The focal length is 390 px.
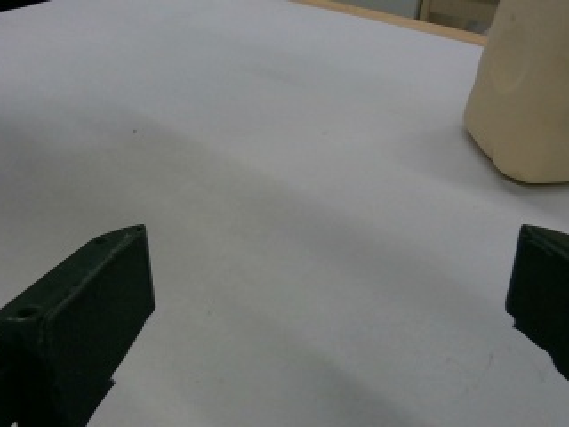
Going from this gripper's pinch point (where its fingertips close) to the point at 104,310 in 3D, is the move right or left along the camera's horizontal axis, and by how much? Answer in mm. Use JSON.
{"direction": "left", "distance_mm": 46}

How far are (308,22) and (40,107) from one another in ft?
0.933

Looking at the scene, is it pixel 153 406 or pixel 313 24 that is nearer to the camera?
pixel 153 406

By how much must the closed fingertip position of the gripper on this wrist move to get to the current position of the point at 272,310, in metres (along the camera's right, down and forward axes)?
(-0.017, 0.036, 0.058)

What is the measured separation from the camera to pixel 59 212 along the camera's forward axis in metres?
0.219

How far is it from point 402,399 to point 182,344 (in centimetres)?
8.9

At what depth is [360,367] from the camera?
5.93 inches

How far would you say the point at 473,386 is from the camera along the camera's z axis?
144 millimetres

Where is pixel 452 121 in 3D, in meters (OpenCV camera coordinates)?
(0.122, -0.067, 0.277)

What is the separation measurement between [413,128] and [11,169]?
0.268 m

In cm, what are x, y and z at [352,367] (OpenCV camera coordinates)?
(2.7, 6.0, 15.1)

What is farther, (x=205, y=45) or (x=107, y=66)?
(x=205, y=45)

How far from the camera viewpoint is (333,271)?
18.5 centimetres

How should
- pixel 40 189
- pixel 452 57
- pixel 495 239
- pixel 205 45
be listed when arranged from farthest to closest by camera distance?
pixel 205 45 → pixel 452 57 → pixel 40 189 → pixel 495 239

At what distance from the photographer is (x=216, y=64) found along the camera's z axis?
13.97 inches

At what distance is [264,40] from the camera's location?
397 millimetres

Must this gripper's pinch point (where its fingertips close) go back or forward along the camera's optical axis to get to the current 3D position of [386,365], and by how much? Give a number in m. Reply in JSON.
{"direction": "forward", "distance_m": 0.039}

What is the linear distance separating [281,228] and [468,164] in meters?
0.129

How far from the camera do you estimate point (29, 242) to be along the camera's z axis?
0.664 feet

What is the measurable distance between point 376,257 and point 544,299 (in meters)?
0.110

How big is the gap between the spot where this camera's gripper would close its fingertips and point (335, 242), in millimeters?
87

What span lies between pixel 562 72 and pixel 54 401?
0.224 metres

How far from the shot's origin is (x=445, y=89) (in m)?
0.312

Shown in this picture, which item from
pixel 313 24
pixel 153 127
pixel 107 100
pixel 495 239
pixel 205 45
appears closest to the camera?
pixel 495 239

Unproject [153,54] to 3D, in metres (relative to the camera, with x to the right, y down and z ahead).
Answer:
(-0.126, -0.154, 0.376)

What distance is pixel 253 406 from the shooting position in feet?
0.464
